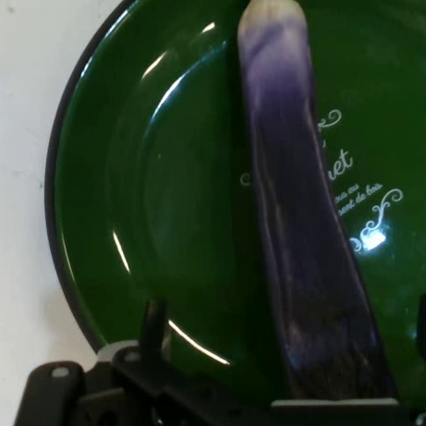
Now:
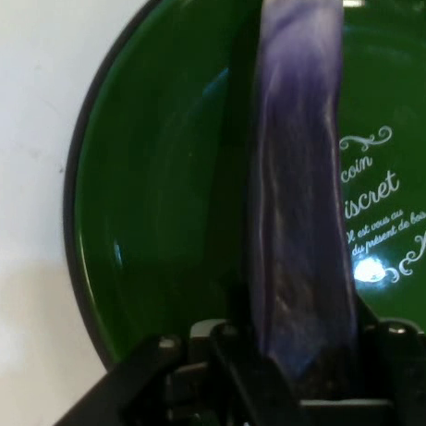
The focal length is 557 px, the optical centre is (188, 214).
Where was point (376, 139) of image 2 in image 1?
[327, 122]
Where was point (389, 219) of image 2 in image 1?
[346, 194]
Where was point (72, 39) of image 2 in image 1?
[39, 65]
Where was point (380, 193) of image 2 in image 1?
[335, 171]
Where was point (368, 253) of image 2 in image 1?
hidden
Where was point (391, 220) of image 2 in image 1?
[348, 194]
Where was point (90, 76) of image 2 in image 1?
[59, 97]
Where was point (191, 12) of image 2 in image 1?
[140, 28]
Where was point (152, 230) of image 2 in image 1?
[130, 230]
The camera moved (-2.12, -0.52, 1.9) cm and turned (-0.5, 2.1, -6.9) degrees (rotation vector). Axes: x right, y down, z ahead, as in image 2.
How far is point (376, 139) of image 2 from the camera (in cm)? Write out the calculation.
In image 1: (327, 122)
Lens distortion: small
Corrected for the turn = (327, 122) rotated by (0.5, -2.1, 6.9) degrees = (316, 134)
Shift in x = 316 - 376 = -60 px
Pixels from centre = 316 - 188 = 128 px
Depth = (focal length × move right - pixels from centre × move ahead) / shift = (557 × (-2.12) - 128 × 1.9) / (-60) = (-1180.84 - 243.2) / (-60) = -1424.04 / (-60) = 23.7 cm
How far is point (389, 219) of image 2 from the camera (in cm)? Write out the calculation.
In image 1: (346, 194)
Lens distortion: small
Corrected for the turn = (346, 194) rotated by (0.5, -2.1, 6.9) degrees = (326, 207)
Shift in x = 326 - 389 = -63 px
Pixels from centre = 326 - 188 = 138 px
Depth = (focal length × move right - pixels from centre × move ahead) / shift = (557 × (-2.12) - 138 × 1.9) / (-63) = (-1180.84 - 262.2) / (-63) = -1443.04 / (-63) = 22.9 cm
